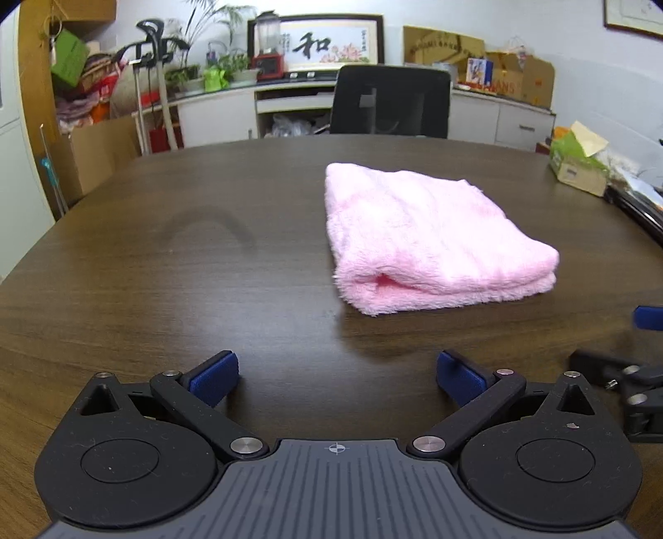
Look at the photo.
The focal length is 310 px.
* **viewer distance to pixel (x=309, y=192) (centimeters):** 32.5
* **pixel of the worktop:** (x=166, y=270)
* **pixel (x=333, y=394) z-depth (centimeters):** 14.4
